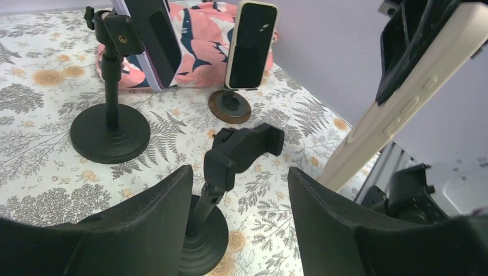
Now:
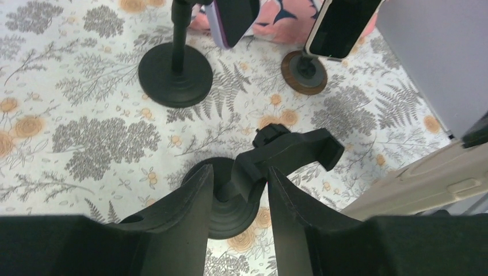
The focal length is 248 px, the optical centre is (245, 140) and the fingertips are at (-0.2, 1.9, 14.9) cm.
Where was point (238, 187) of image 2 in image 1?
[213, 181]
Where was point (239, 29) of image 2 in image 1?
[169, 72]
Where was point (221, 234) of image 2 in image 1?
[196, 271]
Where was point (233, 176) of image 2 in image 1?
[207, 172]
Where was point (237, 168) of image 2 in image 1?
[209, 162]
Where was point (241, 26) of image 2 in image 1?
[171, 69]
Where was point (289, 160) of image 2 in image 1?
[248, 149]
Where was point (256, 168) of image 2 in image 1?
[225, 157]
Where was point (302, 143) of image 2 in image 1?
[253, 133]
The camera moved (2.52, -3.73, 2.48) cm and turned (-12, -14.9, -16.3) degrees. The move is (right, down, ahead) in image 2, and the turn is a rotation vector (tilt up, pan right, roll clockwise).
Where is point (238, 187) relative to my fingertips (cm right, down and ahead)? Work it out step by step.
Match in image 1: (213, 181)
Lens distortion: small
Without the rotation = (213, 181) rotated by (12, 14.9, 16.3) degrees = (274, 128)
Parallax in y = 128 - 187 = -59 px
Pixels from centre = 128 - 140 = -12 px
Depth = (focal length · move down - pixels from centre · move ahead) / parallax = (248 · (-3.73) - (-12) · 2.48) / (-59) = (-925.04 - (-29.76)) / (-59) = -895.28 / (-59) = 15.2 cm
Right of the camera = (x - centre x) · depth / focal length = (238 - 245) · 15.2 / 248 = -0.4 cm
Down from the camera = (y - centre y) · depth / focal length = (187 - 140) · 15.2 / 248 = 2.9 cm
From the fingertips = (right, down, depth) - fingertips = (-0.4, 2.9, 15.2) - (-0.2, 1.9, 14.9) = (-0.2, 1.0, 0.3) cm
Is that point where the fingertips would close? yes
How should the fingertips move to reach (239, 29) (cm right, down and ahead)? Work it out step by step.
Match in image 1: (169, 72)
Lens distortion: small
Without the rotation = (169, 72) rotated by (12, 14.9, 16.3) degrees = (262, 5)
Parallax in y = 5 - 29 = -24 px
Pixels from centre = 5 - 140 = -135 px
Depth = (focal length · move down - pixels from centre · move ahead) / parallax = (248 · (-3.73) - (-135) · 2.48) / (-24) = (-925.04 - (-334.8)) / (-24) = -590.24 / (-24) = 24.6 cm
Right of the camera = (x - centre x) · depth / focal length = (239 - 245) · 24.6 / 248 = -0.6 cm
Down from the camera = (y - centre y) · depth / focal length = (29 - 140) · 24.6 / 248 = -11.0 cm
From the fingertips = (right, down, depth) - fingertips = (-0.6, -11.0, 24.6) - (-0.2, 1.9, 14.9) = (-0.4, -12.9, 9.7) cm
Is that point where the fingertips would close? no
